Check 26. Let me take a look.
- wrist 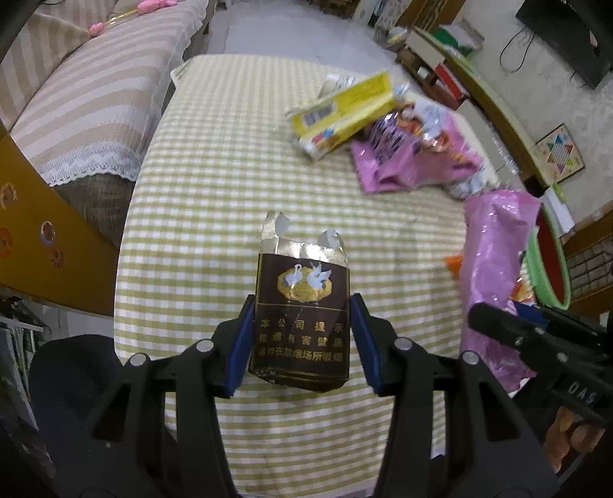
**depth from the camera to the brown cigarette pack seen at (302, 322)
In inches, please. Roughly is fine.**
Somewhere near 4 inches.

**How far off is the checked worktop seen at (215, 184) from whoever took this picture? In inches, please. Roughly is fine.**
Its depth is about 7 inches.

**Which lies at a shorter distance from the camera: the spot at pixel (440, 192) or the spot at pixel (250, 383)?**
Closer: the spot at pixel (250, 383)

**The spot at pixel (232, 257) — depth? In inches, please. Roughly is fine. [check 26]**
Maybe 6 inches.

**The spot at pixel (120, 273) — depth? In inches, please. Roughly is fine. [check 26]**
It's roughly 5 inches from the lens.

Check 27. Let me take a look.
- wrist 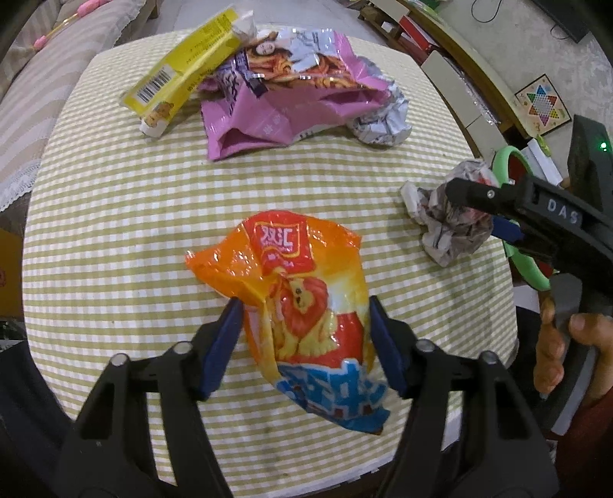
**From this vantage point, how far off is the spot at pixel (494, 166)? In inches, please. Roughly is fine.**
Somewhere near 10 inches.

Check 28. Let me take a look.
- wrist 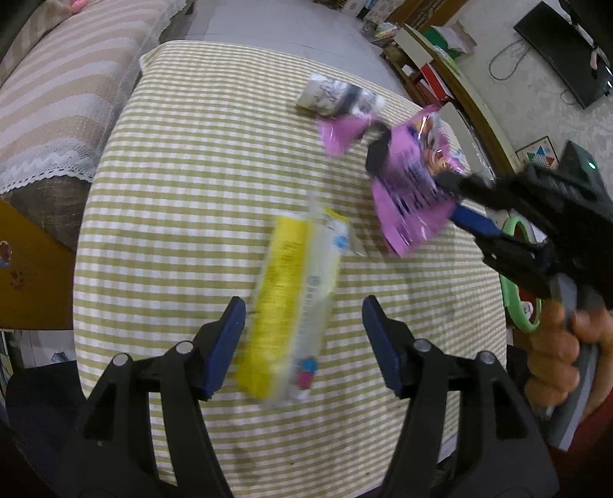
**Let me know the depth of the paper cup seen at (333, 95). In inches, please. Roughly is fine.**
I'd estimate 7 inches.

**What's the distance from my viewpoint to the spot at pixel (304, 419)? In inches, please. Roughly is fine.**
The spot at pixel (304, 419) sits about 5 inches away.

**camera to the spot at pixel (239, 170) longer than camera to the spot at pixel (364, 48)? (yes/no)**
No

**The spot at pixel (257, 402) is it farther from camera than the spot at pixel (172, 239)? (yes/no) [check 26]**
No

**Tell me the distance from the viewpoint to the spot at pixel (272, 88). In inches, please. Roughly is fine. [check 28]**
Roughly 9 inches from the viewpoint.

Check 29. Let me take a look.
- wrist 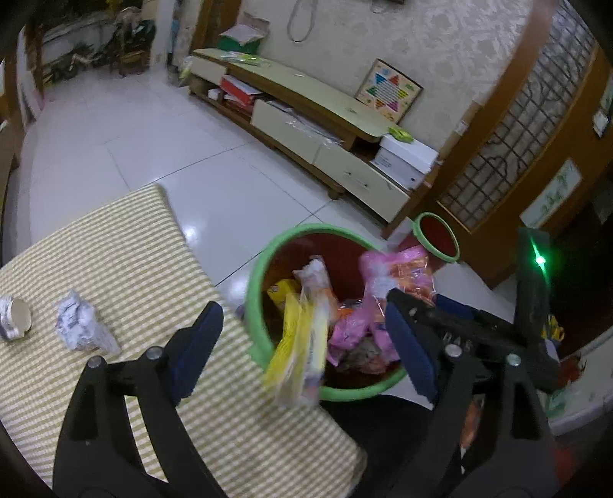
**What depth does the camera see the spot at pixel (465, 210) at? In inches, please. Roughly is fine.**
I'd estimate 41 inches.

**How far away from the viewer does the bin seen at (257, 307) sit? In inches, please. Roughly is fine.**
The camera is 10 inches from the bin seen at (257, 307).

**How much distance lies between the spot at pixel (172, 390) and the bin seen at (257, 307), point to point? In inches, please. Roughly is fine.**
Around 7 inches.

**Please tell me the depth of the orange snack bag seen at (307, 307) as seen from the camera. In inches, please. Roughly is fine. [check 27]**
The camera is 4 inches from the orange snack bag seen at (307, 307).

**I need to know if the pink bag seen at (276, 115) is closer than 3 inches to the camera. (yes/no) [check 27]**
No

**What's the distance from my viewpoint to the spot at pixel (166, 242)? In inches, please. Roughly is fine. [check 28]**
The spot at pixel (166, 242) sits about 5 inches away.

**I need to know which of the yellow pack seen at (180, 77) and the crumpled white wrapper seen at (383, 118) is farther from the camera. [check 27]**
That's the crumpled white wrapper.

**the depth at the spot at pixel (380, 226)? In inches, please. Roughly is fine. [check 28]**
Looks like 8 inches.

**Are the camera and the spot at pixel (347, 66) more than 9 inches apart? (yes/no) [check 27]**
No

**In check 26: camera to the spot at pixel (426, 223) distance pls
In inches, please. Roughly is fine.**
9 inches, roughly.

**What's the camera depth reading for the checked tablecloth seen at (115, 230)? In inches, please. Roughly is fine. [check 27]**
I'd estimate 5 inches.

